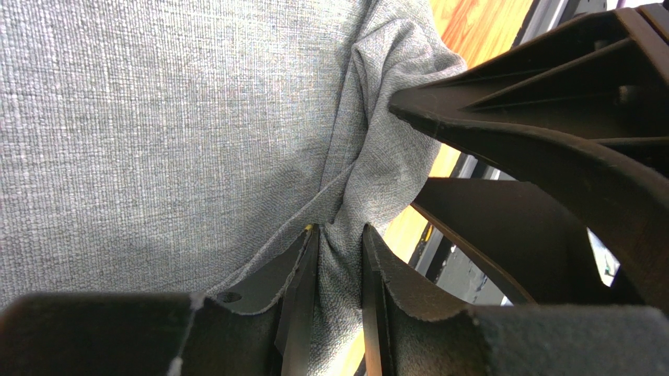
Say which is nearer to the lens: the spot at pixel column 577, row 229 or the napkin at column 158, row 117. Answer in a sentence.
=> Looking at the spot at pixel column 577, row 229 and the napkin at column 158, row 117, the camera sits closer to the napkin at column 158, row 117.
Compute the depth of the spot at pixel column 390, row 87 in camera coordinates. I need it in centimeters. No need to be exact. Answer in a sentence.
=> Seen from the camera, the spot at pixel column 390, row 87 lies at a depth of 15 cm.
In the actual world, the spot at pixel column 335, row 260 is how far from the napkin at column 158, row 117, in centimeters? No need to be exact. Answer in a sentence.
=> The segment joining the spot at pixel column 335, row 260 and the napkin at column 158, row 117 has a length of 8 cm.
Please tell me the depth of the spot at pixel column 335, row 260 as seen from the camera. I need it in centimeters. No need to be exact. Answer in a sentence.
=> Looking through the camera, the spot at pixel column 335, row 260 is about 14 cm away.
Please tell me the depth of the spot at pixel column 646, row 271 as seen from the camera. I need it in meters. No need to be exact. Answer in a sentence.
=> The spot at pixel column 646, row 271 is at a depth of 0.06 m.
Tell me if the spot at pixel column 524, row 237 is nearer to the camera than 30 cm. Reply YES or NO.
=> YES
